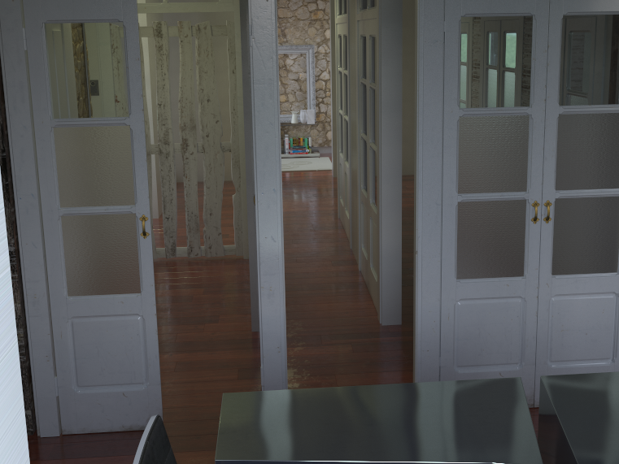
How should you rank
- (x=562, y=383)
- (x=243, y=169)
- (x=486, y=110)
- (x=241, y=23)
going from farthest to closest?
(x=243, y=169)
(x=241, y=23)
(x=486, y=110)
(x=562, y=383)

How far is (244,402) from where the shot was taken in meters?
2.73

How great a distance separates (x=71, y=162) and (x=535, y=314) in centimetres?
246

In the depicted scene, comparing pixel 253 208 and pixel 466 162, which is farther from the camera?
pixel 253 208

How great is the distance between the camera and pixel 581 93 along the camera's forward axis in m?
3.50

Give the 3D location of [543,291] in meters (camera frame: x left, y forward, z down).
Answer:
(-1.21, 3.75, 0.31)

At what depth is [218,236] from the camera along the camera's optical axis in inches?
257

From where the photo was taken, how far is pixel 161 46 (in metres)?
6.05

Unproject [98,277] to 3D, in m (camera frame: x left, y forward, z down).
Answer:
(1.04, 3.61, 0.22)

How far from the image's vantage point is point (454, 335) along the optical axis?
380 cm

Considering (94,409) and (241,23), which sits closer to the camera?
(94,409)

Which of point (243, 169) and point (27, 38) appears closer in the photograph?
point (27, 38)

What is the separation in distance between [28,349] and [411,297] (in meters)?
2.84

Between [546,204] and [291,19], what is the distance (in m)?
8.55

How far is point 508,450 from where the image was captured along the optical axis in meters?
2.38

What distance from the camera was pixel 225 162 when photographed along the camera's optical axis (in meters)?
9.90

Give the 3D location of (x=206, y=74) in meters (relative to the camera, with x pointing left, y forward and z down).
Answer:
(0.89, 6.13, -1.36)

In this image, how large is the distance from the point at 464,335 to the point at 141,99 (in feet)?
6.63

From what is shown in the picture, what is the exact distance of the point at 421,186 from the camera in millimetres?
3566

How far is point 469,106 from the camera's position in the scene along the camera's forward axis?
137 inches

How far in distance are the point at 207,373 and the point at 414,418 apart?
2.09m

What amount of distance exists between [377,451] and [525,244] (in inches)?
66.8

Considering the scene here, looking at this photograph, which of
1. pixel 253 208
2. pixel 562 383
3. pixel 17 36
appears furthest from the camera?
pixel 253 208
